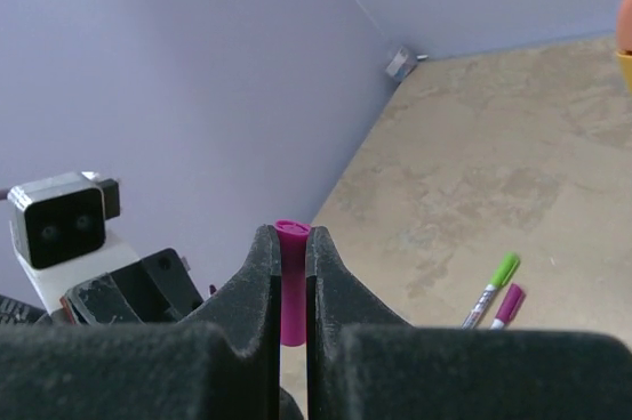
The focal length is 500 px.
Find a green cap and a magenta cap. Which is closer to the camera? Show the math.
Green cap: pixel (511, 260), depth ≈ 52.4 cm
Magenta cap: pixel (293, 232), depth ≈ 13.6 cm
Depths: 13.6 < 52.4
Closer: magenta cap
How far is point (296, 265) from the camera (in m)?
0.11
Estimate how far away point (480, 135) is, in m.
0.69
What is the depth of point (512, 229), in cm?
55.4
